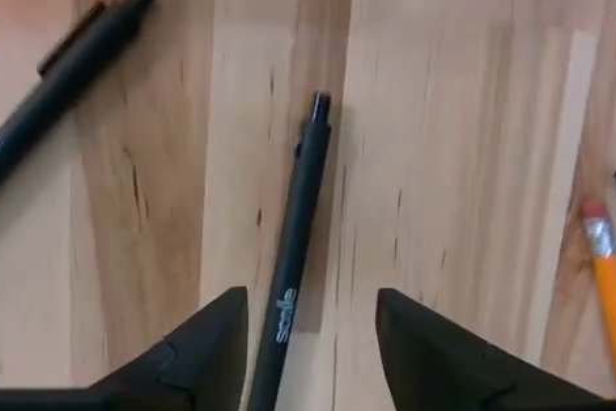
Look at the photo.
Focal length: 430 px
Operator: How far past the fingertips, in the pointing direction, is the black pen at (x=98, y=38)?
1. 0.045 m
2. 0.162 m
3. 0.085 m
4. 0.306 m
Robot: 1
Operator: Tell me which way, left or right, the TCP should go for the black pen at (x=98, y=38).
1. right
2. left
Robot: 2
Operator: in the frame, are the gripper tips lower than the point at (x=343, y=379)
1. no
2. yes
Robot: 1
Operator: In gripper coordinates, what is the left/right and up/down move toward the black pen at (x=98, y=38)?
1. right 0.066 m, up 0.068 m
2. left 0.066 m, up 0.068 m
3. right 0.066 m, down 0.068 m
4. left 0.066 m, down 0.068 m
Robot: 2
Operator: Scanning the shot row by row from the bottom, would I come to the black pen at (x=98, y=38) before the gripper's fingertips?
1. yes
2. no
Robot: 2
